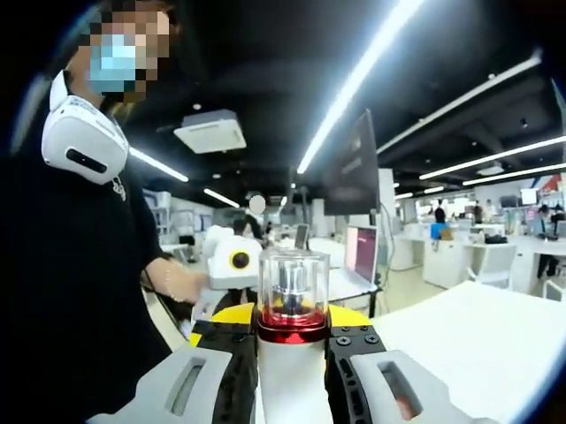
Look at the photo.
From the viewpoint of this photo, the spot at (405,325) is 0.5 m away.
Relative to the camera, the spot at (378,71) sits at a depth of 1.5 m.
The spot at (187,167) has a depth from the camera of 4.1 m.
